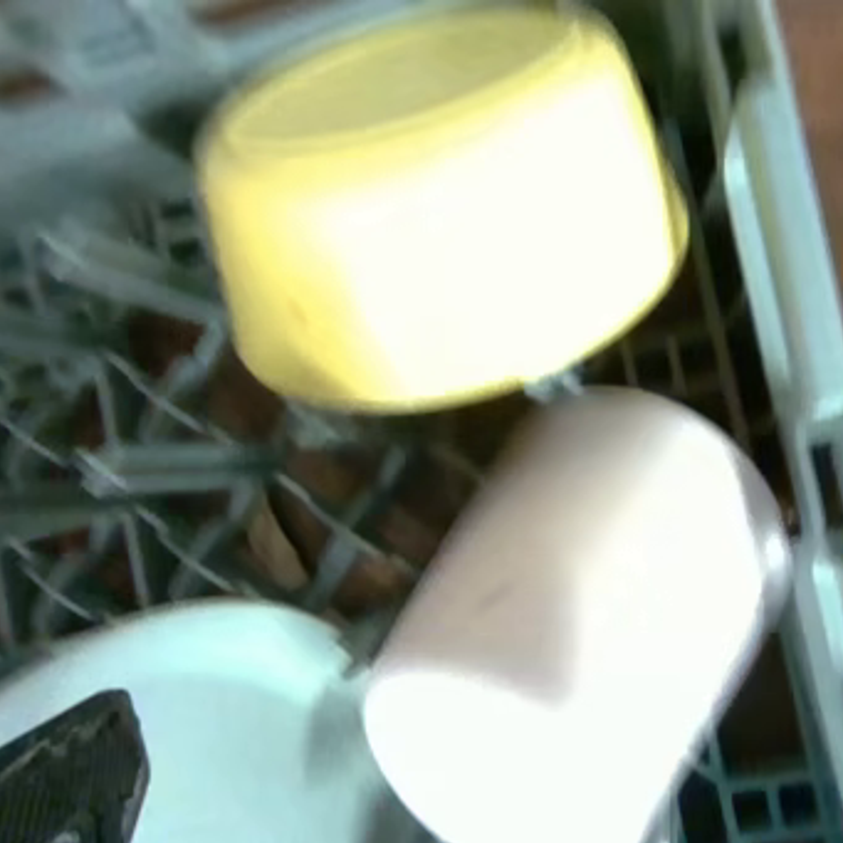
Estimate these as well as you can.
Question: I want to touch the yellow bowl at pixel <438, 201>. How should I move, in my own frame (mm)?
Answer: left: 15 millimetres / up: 48 millimetres / forward: 79 millimetres

Question: Give the horizontal offset in the image from the fingertips to the pink cup at pixel <574, 616>. I need it in mm.
Answer: right: 9 millimetres

Question: You're looking through the wrist camera. How would you move to aim straight at the dishwasher rack at pixel <797, 372> (mm)?
Answer: right: 52 millimetres / up: 18 millimetres

